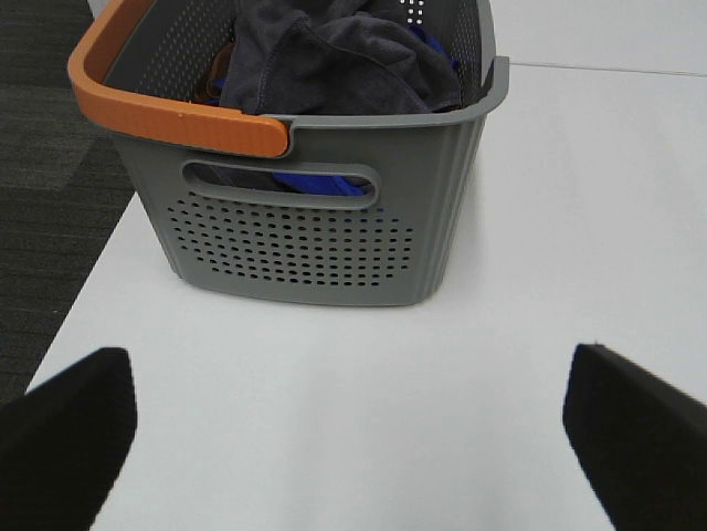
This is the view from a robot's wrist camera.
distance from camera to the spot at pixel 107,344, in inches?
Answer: ~16.5 inches
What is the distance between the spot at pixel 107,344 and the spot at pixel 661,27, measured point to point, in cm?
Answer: ~79.3 centimetres
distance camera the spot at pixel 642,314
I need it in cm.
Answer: ~43.9 centimetres
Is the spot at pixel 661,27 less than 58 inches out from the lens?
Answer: yes
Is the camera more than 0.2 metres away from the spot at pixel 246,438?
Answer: yes
